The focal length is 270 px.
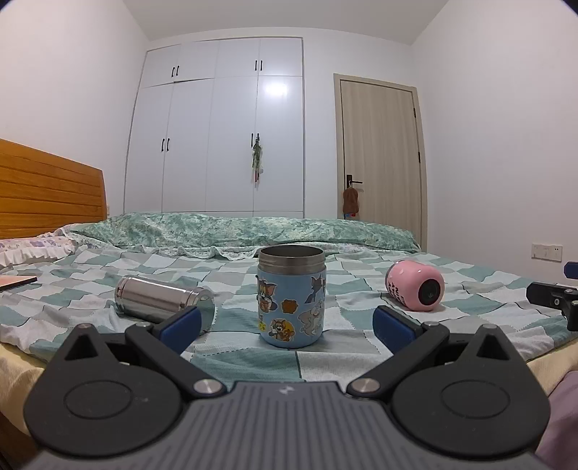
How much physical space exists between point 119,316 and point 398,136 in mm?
2653

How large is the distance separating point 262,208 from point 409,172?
1.443 metres

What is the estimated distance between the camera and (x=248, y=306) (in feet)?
1.481

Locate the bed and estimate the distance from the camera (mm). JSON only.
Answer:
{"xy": [361, 358], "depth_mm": 222}

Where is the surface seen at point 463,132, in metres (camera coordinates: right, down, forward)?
(1.437, -0.896, 1.740)

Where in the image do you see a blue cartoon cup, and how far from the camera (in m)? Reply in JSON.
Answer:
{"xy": [291, 296], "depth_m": 0.280}

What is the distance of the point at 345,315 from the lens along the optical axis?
0.402m

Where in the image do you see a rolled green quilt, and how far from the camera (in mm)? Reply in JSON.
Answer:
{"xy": [245, 231], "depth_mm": 1178}

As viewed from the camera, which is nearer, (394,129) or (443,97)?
(443,97)

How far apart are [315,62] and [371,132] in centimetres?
90.5

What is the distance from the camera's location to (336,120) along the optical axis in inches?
90.16

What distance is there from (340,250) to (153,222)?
0.892 m

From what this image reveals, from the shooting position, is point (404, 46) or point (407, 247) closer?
point (407, 247)

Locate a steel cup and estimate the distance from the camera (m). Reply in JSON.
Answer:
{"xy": [162, 299], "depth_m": 0.317}

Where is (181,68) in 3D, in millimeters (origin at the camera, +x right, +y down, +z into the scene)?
(-1085, -1750, 2173)

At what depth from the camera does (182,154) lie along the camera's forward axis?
2234 millimetres

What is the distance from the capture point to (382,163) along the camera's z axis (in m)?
2.336

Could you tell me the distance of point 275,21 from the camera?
2111mm

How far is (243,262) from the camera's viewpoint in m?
0.919

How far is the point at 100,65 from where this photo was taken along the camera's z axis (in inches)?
56.84

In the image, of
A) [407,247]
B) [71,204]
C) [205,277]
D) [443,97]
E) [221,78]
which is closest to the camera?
[205,277]

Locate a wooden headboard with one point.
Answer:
[47, 195]
